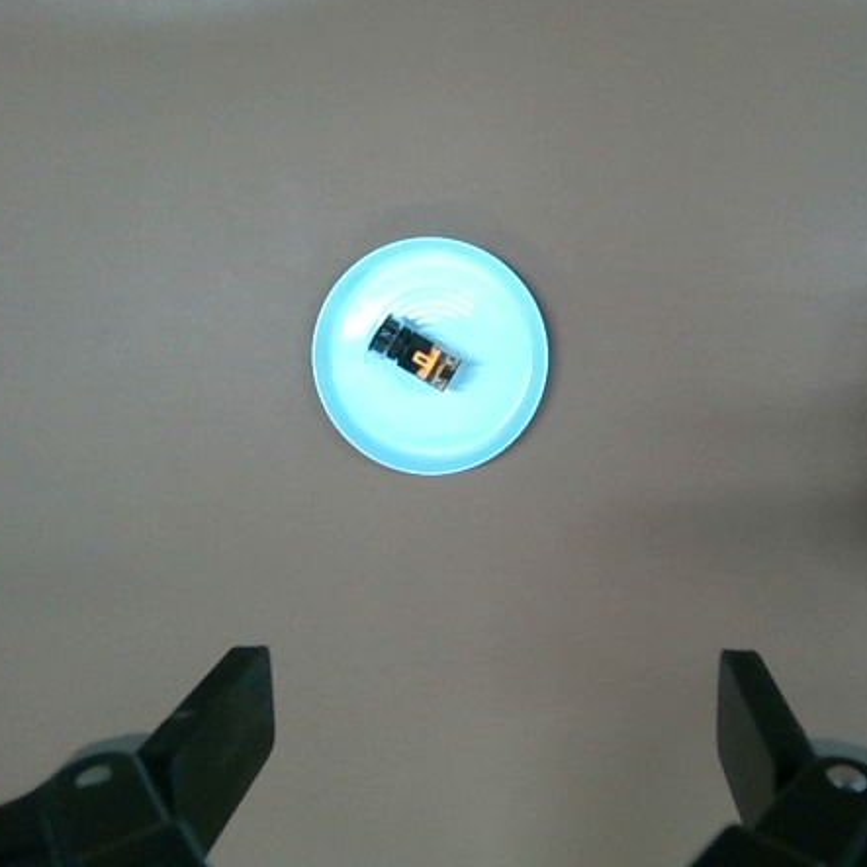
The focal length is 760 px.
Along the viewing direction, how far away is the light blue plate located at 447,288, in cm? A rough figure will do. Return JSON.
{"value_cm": 60}
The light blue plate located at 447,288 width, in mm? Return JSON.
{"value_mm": 185}
